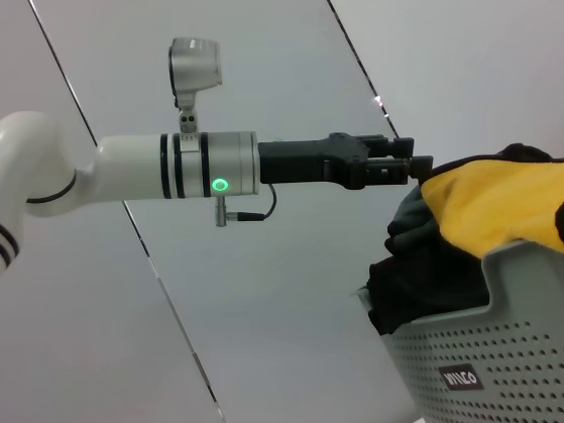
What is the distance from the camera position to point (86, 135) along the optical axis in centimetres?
78.1

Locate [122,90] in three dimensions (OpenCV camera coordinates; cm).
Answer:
(-20.9, -15.9, 80.7)

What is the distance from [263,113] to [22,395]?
1.517 feet

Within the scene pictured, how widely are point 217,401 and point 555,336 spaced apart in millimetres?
458

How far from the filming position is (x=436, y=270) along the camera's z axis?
0.513m

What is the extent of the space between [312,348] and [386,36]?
42.5cm

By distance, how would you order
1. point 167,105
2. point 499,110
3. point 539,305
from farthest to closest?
point 167,105 > point 499,110 > point 539,305

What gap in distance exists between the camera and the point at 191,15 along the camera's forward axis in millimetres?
854

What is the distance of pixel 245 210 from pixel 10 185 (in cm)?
38.9

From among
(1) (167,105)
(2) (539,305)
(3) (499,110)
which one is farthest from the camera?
(1) (167,105)

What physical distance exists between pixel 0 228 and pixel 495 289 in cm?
34.2

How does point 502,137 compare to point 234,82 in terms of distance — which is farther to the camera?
point 234,82

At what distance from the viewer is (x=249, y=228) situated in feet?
2.620

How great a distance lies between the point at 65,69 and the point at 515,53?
1.789 feet

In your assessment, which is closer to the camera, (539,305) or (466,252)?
(539,305)

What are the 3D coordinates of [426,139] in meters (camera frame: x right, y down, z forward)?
(0.195, -0.097, 0.835)

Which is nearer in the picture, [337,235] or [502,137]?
[502,137]

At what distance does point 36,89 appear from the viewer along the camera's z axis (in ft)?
2.560

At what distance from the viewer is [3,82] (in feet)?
2.534

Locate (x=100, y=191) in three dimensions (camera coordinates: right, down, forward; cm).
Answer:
(-15.0, -1.7, 50.4)

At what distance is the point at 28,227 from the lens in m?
0.736

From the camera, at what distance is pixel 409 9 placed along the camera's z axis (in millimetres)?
780

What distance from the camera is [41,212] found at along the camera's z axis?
0.489m
